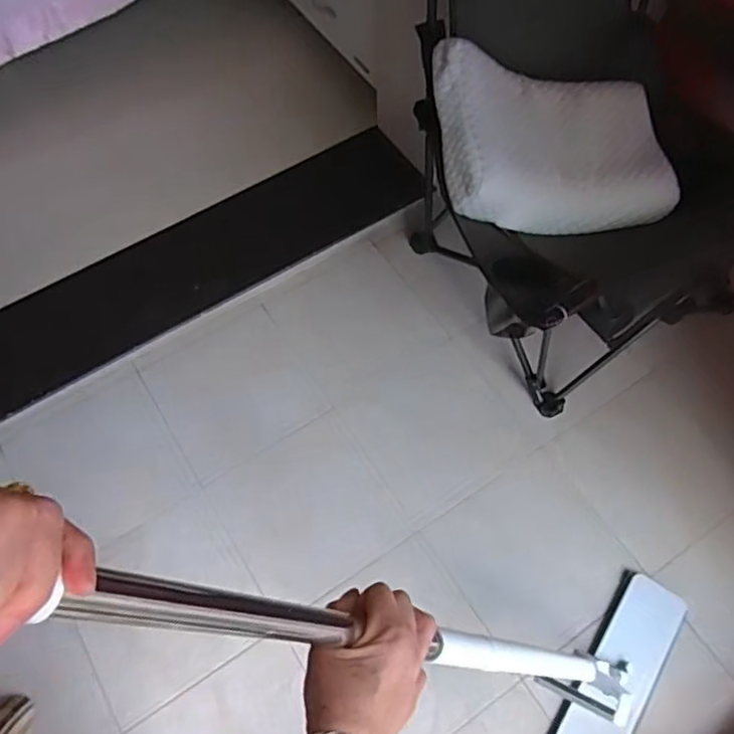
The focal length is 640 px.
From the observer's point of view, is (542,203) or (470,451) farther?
(470,451)

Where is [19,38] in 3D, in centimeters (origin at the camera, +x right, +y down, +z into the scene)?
(-81.2, -76.7, 149.5)

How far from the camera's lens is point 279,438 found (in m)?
1.30

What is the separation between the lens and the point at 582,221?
43.98 inches

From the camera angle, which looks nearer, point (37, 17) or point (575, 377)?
point (575, 377)

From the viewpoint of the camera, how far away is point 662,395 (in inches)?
51.47

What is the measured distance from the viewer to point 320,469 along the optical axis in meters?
1.27

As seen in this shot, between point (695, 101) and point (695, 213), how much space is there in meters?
0.36

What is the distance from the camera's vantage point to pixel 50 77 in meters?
1.58

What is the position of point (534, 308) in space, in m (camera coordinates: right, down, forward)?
(0.223, -0.078, 0.852)

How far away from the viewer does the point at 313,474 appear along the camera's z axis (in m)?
1.26

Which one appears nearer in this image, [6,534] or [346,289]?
[6,534]

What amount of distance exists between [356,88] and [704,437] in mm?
1204

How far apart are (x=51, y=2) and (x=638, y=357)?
1544 millimetres

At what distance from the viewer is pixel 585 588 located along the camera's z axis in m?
1.13

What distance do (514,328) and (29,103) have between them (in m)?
1.38

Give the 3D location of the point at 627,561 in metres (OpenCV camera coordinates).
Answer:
(0.469, 0.350, 1.150)

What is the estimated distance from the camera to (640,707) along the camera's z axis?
1.02 metres

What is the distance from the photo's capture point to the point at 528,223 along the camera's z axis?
1.06 metres

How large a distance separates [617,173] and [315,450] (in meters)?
0.77

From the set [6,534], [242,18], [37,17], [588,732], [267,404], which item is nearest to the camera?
[6,534]

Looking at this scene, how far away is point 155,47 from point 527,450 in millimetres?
1374

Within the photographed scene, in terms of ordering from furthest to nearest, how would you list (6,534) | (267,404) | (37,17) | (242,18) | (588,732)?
(242,18), (37,17), (267,404), (588,732), (6,534)
